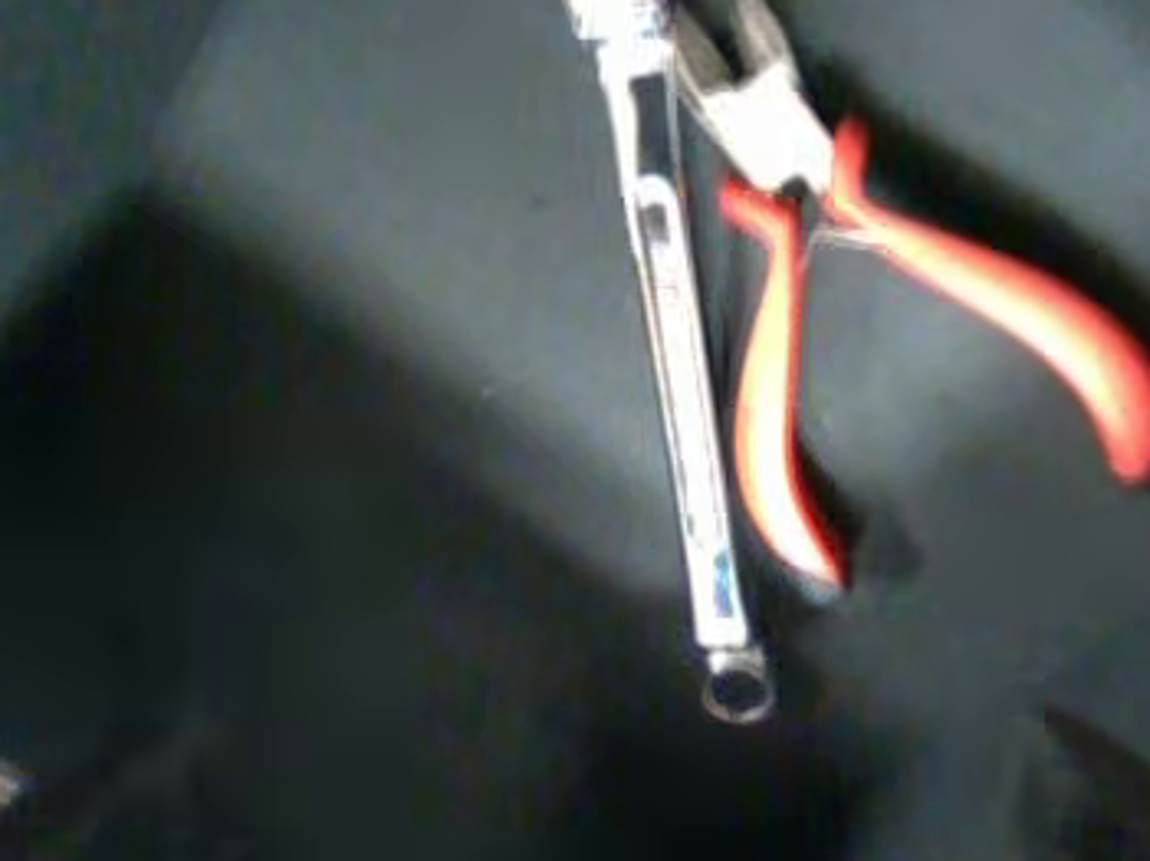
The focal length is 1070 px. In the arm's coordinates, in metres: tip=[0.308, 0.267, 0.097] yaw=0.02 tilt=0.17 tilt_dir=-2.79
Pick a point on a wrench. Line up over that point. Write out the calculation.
Wrench: at (665, 300)
Where the gripper would land: (713, 291)
Error right in the image ≈ -0.008 m
Error up in the image ≈ -0.001 m
Image right, in the arm's axes = (cos(yaw), sin(yaw)) = (cos(0.02), sin(0.02)) = (1.000, 0.020)
Image up, in the arm's axes = (-sin(yaw), cos(yaw)) = (-0.020, 1.000)
Move = error right × image right + error up × image up = -0.008 × (1.000, 0.020) + (-0.001) × (-0.020, 1.000) = (-0.008, -0.001) m
New position = tip + move = (0.308, 0.267) + (-0.008, -0.001) = (0.300, 0.266) m
Length of the move = √((-0.008)² + (-0.001)²) = 0.008 m
Already lined up (within 0.02 m)? 0.008 < 0.02, so yes
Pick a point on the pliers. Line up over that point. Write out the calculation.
Pliers: at (954, 274)
Where the gripper would land: (713, 291)
Error right in the image ≈ 0.038 m
Error up in the image ≈ 0.009 m
Image right, in the arm's axes = (cos(yaw), sin(yaw)) = (cos(0.02), sin(0.02)) = (1.000, 0.020)
Image up, in the arm's axes = (-sin(yaw), cos(yaw)) = (-0.020, 1.000)
Move = error right × image right + error up × image up = 0.038 × (1.000, 0.020) + 0.009 × (-0.020, 1.000) = (0.038, 0.010) m
New position = tip + move = (0.308, 0.267) + (0.038, 0.010) = (0.346, 0.277) m
Length of the move = √(0.038² + 0.010²) = 0.039 m
Already lined up (within 0.02 m)? 0.039 ≥ 0.02, so no
